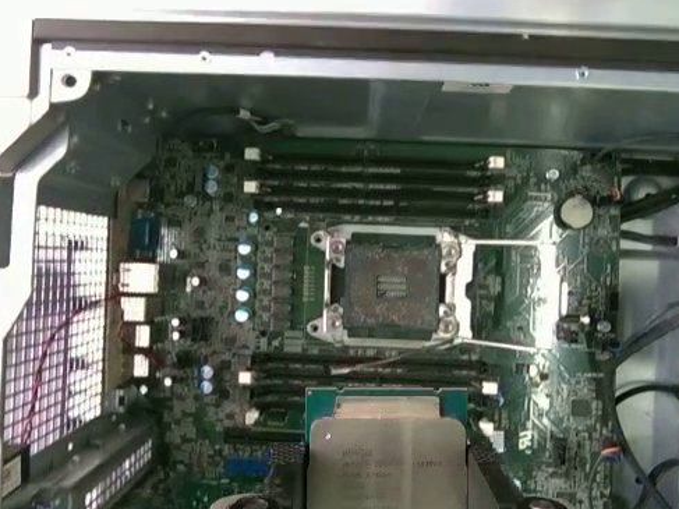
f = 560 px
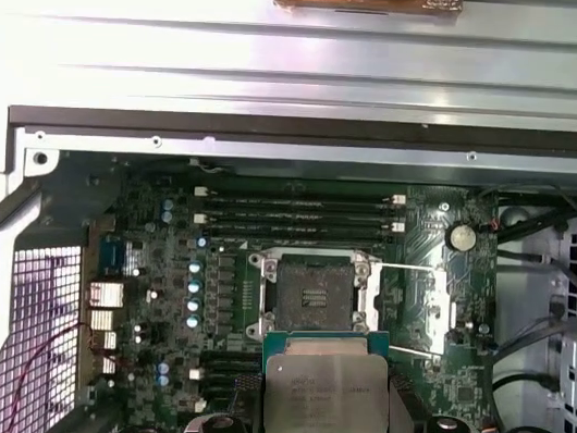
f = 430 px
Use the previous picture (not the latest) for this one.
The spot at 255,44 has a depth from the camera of 20.0 cm.
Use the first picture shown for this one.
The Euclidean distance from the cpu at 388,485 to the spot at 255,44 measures 15.4 cm.
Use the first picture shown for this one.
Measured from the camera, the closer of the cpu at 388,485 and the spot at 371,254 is the cpu at 388,485.
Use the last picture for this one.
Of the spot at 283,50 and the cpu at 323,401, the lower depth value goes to the cpu at 323,401.
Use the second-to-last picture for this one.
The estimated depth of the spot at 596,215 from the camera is 34.3 cm.
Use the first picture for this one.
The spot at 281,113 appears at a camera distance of 29.1 cm.
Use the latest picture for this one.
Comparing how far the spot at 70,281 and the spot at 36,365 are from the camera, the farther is the spot at 70,281.
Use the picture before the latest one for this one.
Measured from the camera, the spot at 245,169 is 33.8 cm away.
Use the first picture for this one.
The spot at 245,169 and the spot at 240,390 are 13.8 cm apart.
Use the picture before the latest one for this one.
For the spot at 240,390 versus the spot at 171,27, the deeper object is the spot at 240,390.
